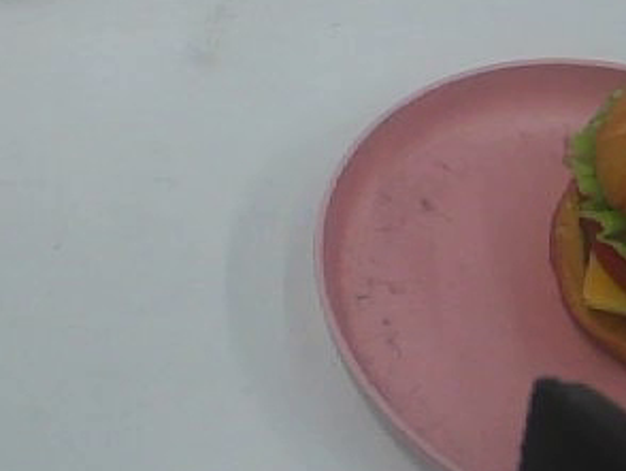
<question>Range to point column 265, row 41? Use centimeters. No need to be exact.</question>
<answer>Approximately 50 cm</answer>
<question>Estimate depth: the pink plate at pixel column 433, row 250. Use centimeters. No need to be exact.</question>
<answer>Approximately 43 cm</answer>
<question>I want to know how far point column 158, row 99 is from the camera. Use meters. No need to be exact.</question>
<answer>Approximately 0.48 m</answer>
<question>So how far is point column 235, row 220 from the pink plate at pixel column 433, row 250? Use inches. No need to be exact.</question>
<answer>Approximately 3 in</answer>
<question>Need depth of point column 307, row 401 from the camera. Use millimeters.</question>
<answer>Approximately 391 mm</answer>
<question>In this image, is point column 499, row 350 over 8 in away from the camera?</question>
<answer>Yes</answer>
